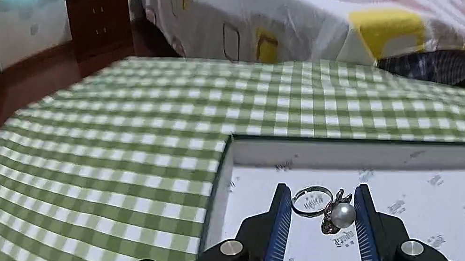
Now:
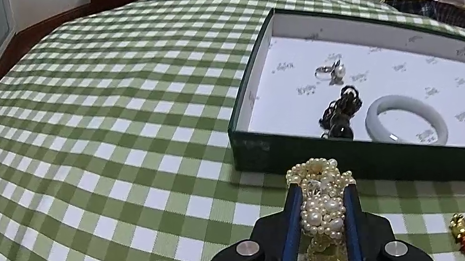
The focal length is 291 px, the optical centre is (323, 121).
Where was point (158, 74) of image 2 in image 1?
[104, 236]
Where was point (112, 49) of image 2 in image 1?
[58, 175]
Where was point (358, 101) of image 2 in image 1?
out of view
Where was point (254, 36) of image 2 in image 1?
[213, 165]
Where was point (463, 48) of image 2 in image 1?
out of view
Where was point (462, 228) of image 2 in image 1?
out of view
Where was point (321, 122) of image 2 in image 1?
out of view
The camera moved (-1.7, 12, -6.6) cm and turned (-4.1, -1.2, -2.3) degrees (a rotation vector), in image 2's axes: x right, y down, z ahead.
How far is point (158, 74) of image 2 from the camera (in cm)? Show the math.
Match in image 1: (104, 236)
Lens distortion: too large to triangulate
Estimated depth: about 24.9 cm
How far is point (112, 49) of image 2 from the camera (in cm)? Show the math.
Match in image 1: (58, 175)
Lens distortion: too large to triangulate
Estimated depth: about 28.0 cm
